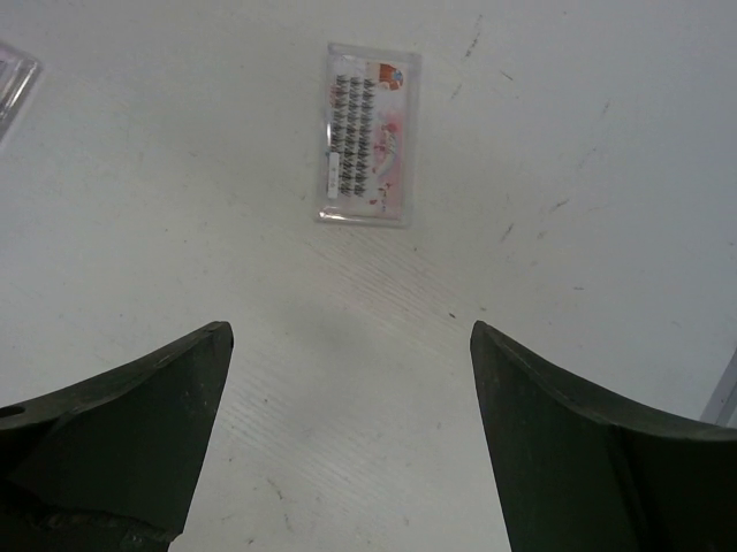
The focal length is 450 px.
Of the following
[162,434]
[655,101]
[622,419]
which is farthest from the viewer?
[655,101]

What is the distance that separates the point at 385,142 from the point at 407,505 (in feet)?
0.803

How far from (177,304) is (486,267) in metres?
0.206

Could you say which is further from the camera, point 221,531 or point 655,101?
point 655,101

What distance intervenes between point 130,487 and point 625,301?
32.7 cm

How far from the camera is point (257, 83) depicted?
298 mm

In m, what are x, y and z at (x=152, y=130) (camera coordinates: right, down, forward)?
(-0.141, -0.099, 0.291)

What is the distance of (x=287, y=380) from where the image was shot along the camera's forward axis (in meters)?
0.294

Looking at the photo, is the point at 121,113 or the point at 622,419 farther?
the point at 121,113

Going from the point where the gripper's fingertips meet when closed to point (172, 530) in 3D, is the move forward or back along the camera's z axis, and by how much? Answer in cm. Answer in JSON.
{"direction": "back", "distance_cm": 4.2}

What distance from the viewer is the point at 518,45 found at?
31.7cm

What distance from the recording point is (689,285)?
0.324m

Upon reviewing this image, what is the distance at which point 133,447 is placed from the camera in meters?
0.090

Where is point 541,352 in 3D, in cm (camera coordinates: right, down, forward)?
(12.0, 4.8, 31.2)

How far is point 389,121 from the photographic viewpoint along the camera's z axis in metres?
0.306

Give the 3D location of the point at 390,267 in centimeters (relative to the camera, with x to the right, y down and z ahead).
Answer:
(1.5, -1.0, 30.3)

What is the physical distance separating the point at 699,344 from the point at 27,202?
0.468m

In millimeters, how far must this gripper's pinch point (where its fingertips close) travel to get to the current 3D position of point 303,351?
154

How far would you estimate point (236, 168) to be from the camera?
0.296 meters

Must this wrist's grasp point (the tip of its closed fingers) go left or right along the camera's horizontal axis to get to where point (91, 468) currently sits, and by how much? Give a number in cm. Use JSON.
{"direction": "left", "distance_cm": 4.1}

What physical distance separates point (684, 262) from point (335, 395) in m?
0.268

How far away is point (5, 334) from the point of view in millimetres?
279

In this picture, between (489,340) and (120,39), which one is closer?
(489,340)

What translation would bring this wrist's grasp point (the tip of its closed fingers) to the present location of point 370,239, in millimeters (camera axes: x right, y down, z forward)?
(7, -45, 153)

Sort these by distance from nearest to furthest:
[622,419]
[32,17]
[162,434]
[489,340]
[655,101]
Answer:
[622,419] → [162,434] → [489,340] → [32,17] → [655,101]

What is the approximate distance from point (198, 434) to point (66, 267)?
0.729 feet

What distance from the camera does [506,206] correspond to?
31.2 cm
